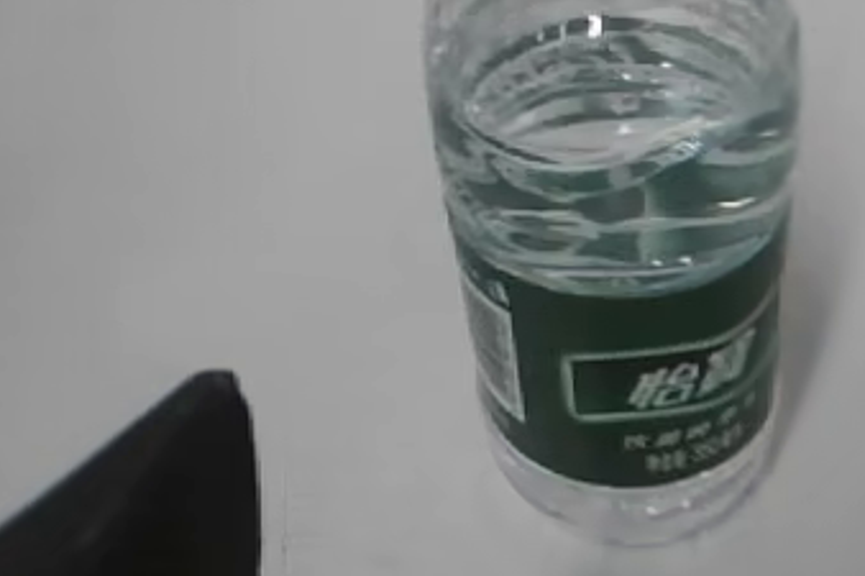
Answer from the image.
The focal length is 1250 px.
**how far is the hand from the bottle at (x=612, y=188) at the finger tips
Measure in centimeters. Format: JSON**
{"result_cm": 6.7}

